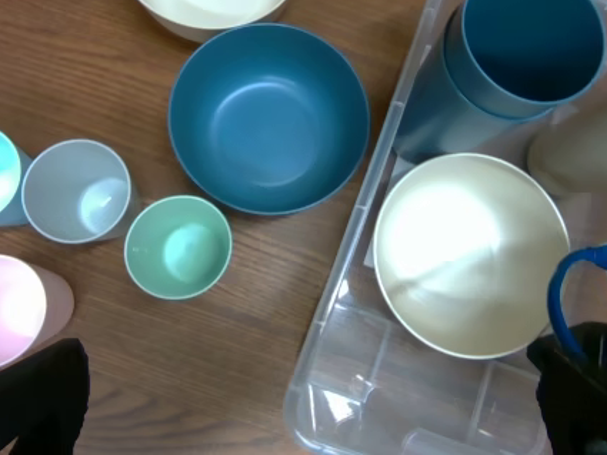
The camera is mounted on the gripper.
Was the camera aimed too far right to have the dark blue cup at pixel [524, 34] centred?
no
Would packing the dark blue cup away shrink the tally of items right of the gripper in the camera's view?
yes
